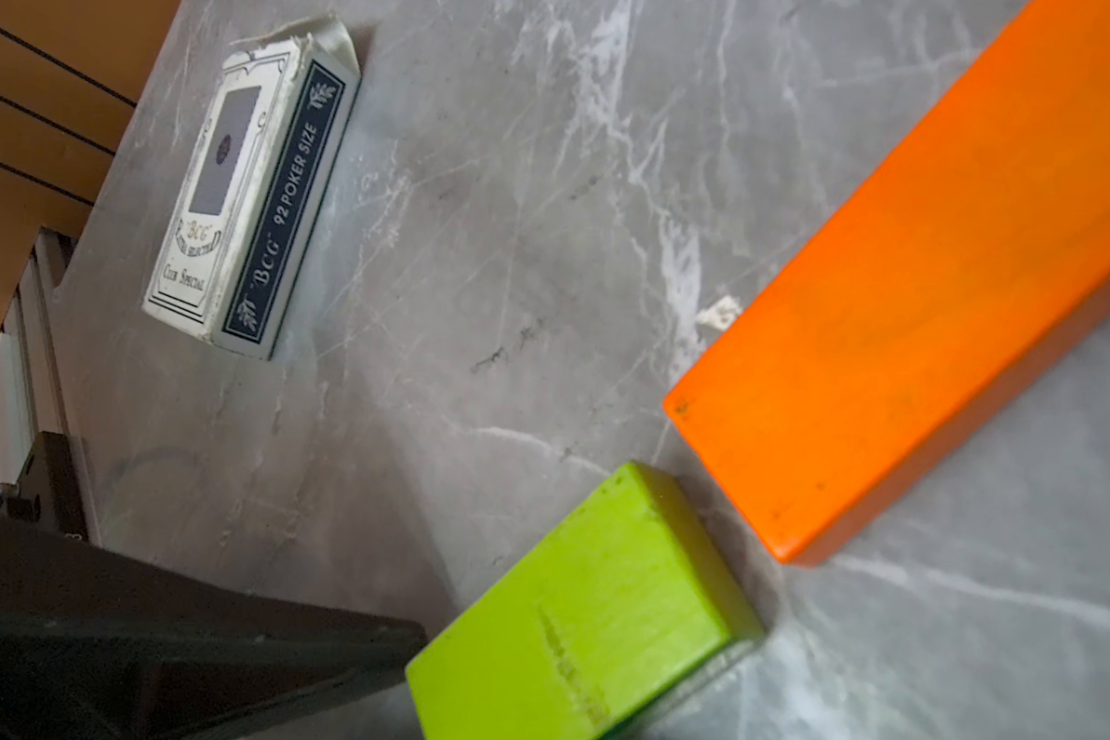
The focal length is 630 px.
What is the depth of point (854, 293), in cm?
7.9
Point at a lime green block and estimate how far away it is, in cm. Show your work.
Location: (618, 601)
Edge pixels: (507, 573), (612, 727)
Apparent span = sqrt((612 - 507)**2 + (727 - 573)**2) = 186 px
Real span ~ 2.8 cm
Depth = focal length * real span / apparent span = 630 * 2.8 / 186 = 9.5 cm
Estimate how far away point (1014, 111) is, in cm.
7.3
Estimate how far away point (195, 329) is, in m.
0.190
